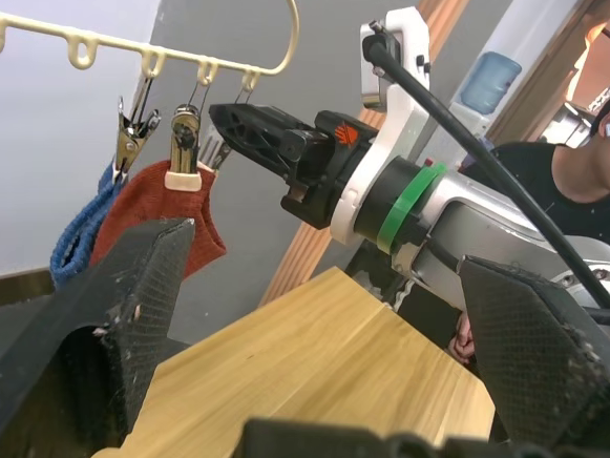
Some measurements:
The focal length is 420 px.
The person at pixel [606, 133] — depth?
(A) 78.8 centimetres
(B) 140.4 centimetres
A
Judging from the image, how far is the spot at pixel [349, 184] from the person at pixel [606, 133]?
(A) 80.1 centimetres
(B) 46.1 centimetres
A
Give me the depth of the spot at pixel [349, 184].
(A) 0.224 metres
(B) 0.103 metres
A
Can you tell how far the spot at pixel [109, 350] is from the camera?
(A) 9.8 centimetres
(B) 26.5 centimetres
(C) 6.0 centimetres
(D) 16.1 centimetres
C
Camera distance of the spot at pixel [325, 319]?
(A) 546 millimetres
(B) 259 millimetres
A
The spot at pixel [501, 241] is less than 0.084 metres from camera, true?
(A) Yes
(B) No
B
